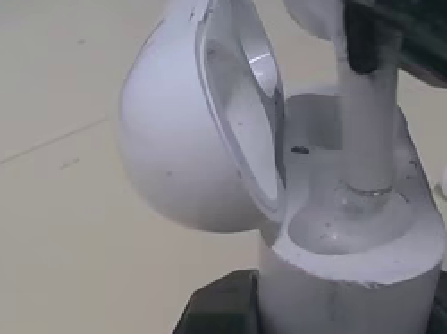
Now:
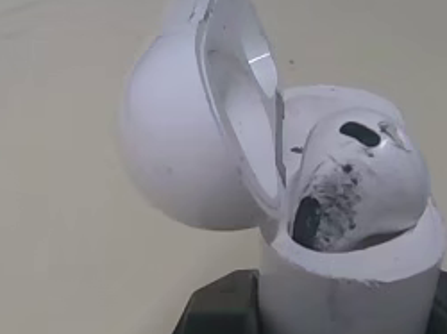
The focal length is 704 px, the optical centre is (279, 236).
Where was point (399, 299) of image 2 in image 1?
on the gripper
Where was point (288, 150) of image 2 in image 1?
moved
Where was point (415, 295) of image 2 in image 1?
on the gripper
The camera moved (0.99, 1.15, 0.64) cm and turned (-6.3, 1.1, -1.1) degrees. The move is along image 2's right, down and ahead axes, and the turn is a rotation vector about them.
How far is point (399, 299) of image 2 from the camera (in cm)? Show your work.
Match in image 1: it moves with the camera, so can't triangulate
Estimated depth ≈ 7.1 cm
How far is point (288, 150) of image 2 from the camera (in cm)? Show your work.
Match in image 1: it moved, so can't triangulate
Estimated depth ≈ 7.8 cm
